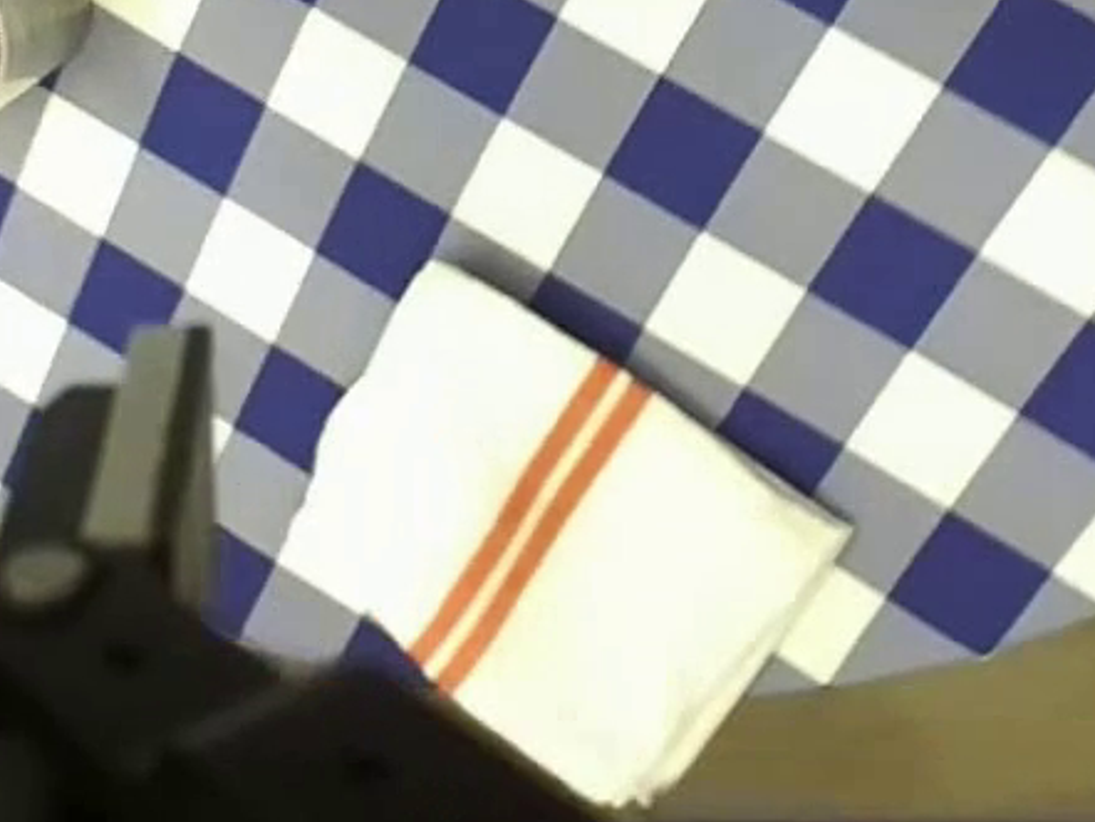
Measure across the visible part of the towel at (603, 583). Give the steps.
Actual span ≈ 17.6 cm
Edges: (341, 400), (750, 685)
Span in the image = √((750 − 341)² + (685 − 400)²) = 499 px
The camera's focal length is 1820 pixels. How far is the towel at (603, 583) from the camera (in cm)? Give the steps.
Depth = focal length × actual span ÷ span in the image = 1820 × 17.6 ÷ 499 = 64.2 cm
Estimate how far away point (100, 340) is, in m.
0.734
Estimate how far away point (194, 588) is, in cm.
12.8
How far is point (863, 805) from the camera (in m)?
1.517
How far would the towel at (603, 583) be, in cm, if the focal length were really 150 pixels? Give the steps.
Depth = focal length × actual span ÷ span in the image = 150 × 17.6 ÷ 499 = 5.3 cm
